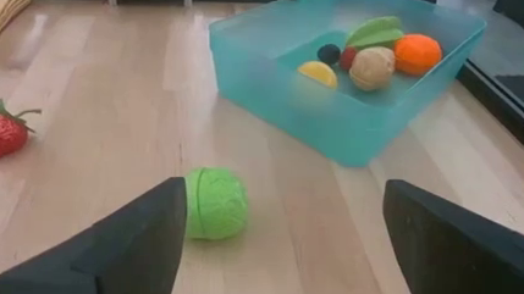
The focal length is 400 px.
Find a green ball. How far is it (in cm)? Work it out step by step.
Location: (216, 222)
Edges: (216, 168), (216, 239)
Span in the image = 239 - 168 = 71 px
True span ≈ 4.5 cm
Depth = focal length * true span / span in the image = 400 * 4.5 / 71 = 25.4 cm
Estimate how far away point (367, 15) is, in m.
0.515
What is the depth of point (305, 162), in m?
0.334
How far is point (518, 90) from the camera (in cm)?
202.9
